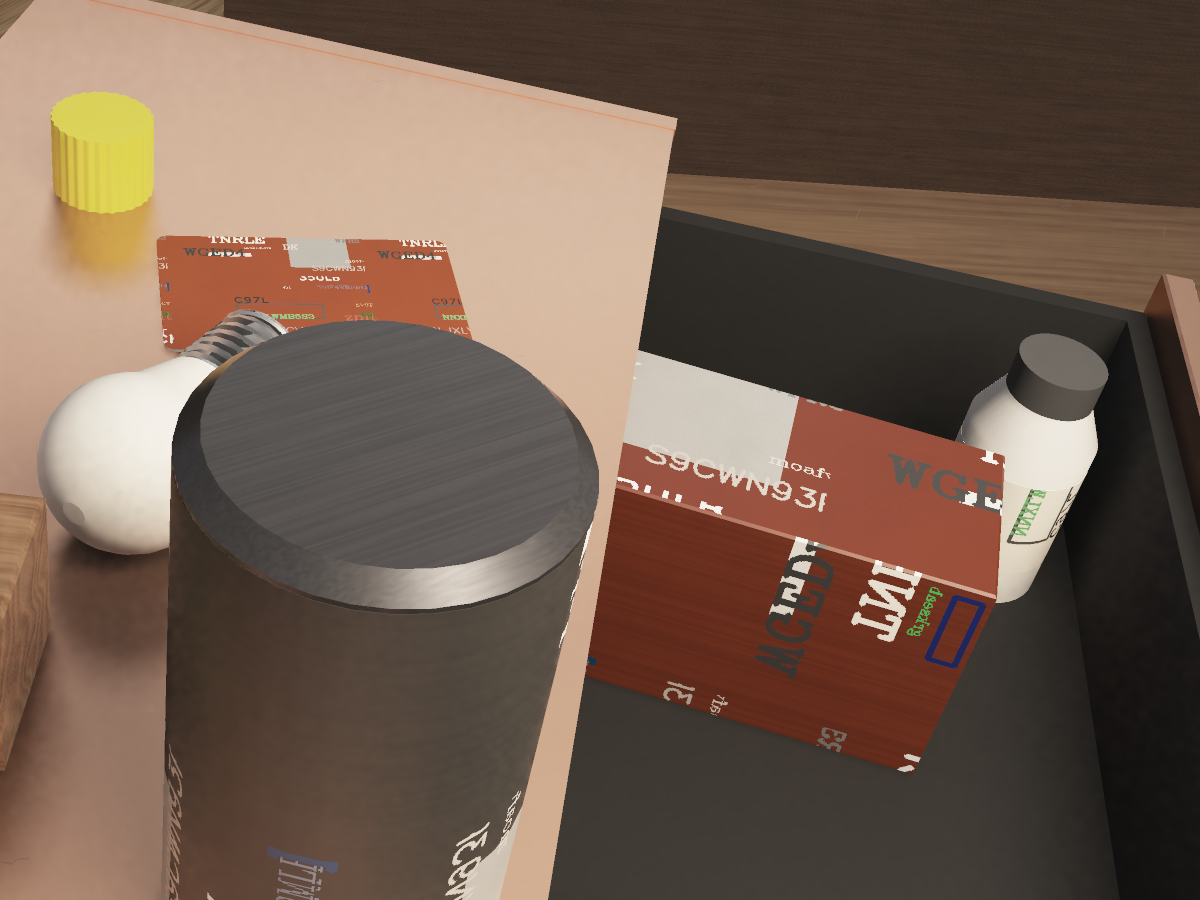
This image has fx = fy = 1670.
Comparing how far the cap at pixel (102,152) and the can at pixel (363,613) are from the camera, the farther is the cap.
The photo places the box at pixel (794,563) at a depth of 479 mm.
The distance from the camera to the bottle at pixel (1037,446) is 546 mm.
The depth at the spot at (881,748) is 517 mm.
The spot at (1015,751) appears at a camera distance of 537 mm.
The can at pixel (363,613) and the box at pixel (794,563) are 260 mm apart.
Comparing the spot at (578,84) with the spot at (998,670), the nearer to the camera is the spot at (998,670).
